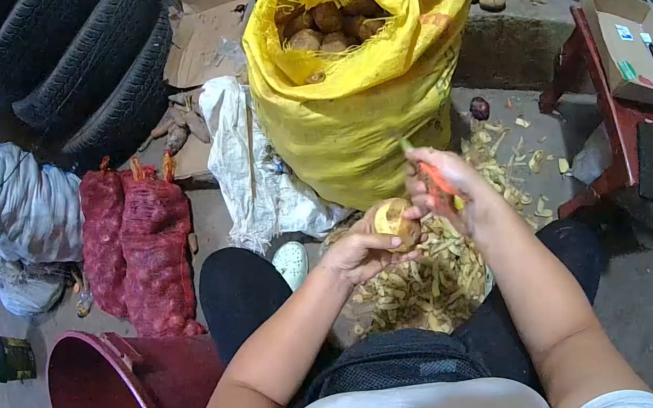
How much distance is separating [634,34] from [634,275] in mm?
701

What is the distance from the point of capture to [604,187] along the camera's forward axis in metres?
0.537

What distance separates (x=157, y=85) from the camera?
0.977 meters

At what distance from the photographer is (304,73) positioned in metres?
0.561

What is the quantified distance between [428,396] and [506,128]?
873mm

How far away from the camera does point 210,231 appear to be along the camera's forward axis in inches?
40.70

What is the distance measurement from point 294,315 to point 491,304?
314mm

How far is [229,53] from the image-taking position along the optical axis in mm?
1023

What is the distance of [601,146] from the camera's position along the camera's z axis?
688 millimetres

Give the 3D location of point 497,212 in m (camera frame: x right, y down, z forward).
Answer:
(0.187, 0.012, 0.326)

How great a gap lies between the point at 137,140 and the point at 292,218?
27.50 inches

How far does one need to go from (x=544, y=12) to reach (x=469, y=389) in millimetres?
852

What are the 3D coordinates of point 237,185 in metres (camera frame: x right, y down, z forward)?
(-0.212, -0.043, 0.761)

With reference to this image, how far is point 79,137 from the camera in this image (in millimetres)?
867

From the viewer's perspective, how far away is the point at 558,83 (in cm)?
76.6

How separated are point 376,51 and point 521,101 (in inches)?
26.62

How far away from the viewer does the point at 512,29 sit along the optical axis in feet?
2.125

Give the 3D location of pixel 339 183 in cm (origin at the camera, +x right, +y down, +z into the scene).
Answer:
(2.8, -4.3, 69.3)
